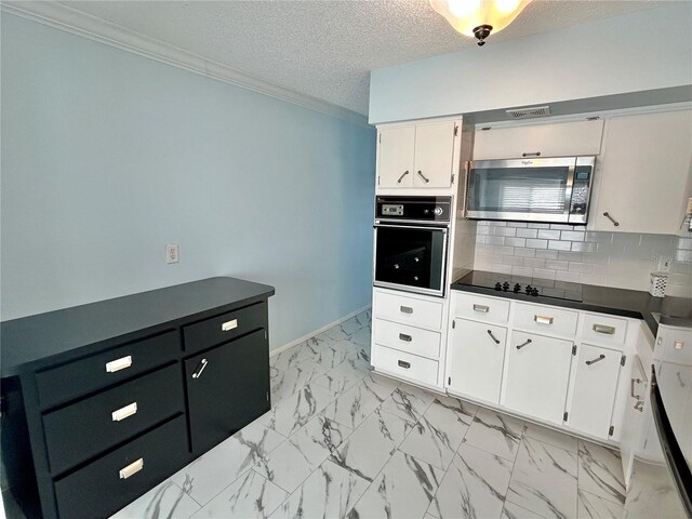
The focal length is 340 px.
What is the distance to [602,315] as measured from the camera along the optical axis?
1950mm

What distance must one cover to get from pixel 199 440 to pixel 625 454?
2.33m

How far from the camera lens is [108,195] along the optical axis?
6.34 ft

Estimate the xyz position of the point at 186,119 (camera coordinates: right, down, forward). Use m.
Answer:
(-1.08, -0.95, 2.28)

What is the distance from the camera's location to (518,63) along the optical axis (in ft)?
6.57

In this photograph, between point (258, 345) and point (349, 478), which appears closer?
point (349, 478)

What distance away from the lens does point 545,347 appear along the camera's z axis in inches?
83.7

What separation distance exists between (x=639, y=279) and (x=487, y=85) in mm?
1672

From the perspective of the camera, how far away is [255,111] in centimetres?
272

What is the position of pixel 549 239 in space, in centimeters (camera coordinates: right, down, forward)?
(155, -15, 256)

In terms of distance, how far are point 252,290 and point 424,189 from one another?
1403mm

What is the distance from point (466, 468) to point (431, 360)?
2.52ft

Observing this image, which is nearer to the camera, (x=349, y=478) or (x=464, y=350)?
(x=349, y=478)

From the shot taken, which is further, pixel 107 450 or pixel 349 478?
pixel 349 478

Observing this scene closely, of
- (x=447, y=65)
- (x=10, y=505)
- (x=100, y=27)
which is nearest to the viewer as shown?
(x=10, y=505)

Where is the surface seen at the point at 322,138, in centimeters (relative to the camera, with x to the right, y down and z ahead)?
(-23, -121, 336)

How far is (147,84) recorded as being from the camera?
2.05m

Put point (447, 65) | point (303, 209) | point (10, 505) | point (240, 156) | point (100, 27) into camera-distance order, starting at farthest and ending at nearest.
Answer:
point (303, 209) > point (240, 156) > point (447, 65) > point (100, 27) > point (10, 505)

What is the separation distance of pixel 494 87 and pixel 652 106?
0.89 meters

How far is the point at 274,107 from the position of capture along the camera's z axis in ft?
9.37

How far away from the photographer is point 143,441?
1646 mm

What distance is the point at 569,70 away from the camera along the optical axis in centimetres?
188

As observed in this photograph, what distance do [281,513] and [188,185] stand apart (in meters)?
2.03
